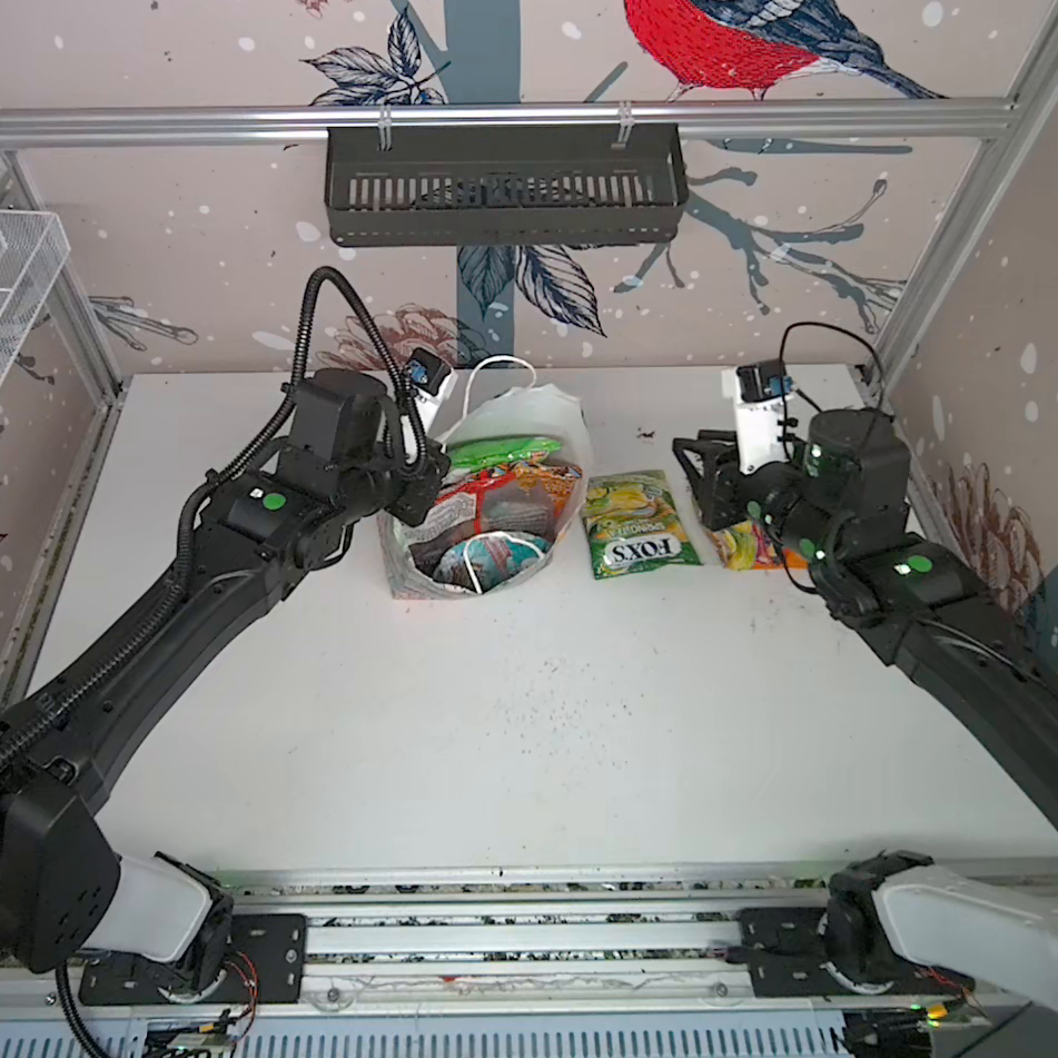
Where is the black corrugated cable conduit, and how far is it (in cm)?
(286, 399), 60.0 cm
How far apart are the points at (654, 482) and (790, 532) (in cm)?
43.6
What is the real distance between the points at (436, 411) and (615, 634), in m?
0.42
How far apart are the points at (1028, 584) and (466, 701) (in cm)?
67.6
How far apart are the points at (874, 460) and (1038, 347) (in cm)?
53.9
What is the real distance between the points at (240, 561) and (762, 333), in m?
0.96
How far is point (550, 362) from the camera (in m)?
1.25
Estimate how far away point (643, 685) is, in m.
0.93
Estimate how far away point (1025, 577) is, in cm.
95.5
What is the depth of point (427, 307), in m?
1.19
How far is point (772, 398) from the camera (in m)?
0.66
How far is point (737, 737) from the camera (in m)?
0.89
